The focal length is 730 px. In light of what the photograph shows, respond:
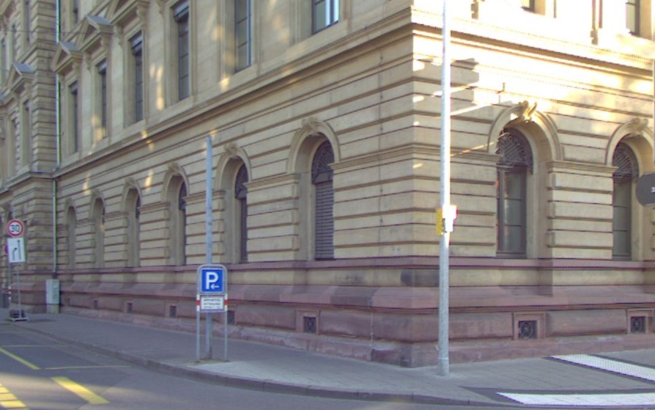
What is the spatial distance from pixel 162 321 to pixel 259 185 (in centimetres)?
610

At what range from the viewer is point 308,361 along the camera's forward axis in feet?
41.0

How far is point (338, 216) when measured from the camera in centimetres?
1436

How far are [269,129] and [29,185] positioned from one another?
1825 centimetres

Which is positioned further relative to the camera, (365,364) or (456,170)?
(456,170)

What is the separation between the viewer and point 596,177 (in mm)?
14819

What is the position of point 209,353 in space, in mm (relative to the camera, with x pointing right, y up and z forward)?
(-2212, -2683, 13345)

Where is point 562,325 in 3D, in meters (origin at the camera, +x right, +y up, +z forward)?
(4.41, -2.19, 13.88)

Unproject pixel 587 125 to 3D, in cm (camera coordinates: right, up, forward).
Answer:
(505, 145, 1477)

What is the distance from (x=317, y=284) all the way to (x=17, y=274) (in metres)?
22.1

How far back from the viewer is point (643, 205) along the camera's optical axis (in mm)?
16160

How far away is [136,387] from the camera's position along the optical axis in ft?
34.4

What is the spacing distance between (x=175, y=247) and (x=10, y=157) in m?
19.2

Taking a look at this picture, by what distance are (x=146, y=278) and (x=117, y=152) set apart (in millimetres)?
4722

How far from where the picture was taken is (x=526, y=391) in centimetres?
1026

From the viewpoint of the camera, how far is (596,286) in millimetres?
14529

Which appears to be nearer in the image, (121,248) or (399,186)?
(399,186)

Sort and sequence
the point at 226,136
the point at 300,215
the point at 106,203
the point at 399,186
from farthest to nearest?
1. the point at 106,203
2. the point at 226,136
3. the point at 300,215
4. the point at 399,186

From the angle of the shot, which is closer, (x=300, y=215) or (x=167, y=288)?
(x=300, y=215)

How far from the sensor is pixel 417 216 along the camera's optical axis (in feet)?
41.4

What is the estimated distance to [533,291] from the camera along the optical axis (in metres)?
14.1

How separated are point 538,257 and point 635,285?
87.1 inches

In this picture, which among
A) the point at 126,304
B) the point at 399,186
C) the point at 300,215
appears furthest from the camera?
the point at 126,304
